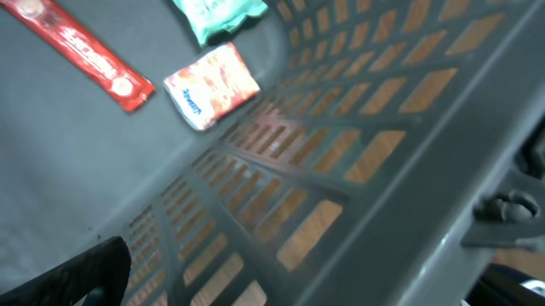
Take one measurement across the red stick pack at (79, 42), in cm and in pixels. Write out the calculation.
Physical size ≈ 3.0 cm
Edge pixels: (66, 58), (89, 31)
Size in pixels = √((89 - 66)² + (58 - 31)²) = 35 px
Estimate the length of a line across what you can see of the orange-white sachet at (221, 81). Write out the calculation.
Physical size ≈ 7.9 cm
Edge pixels: (178, 108), (246, 67)
Size in pixels = √((246 - 178)² + (108 - 67)²) = 79 px
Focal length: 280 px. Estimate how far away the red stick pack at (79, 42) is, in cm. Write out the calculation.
Depth = focal length × physical size / size in pixels = 280 × 3.0 / 35 = 24.0 cm
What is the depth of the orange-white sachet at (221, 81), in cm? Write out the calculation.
Depth = focal length × physical size / size in pixels = 280 × 7.9 / 79 = 28.0 cm
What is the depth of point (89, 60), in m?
0.242
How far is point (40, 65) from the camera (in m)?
0.235
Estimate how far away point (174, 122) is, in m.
0.272
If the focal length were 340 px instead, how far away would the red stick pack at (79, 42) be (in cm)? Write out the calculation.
Depth = focal length × physical size / size in pixels = 340 × 3.0 / 35 = 29.1 cm
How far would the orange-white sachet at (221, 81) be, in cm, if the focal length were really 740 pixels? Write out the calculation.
Depth = focal length × physical size / size in pixels = 740 × 7.9 / 79 = 74.0 cm
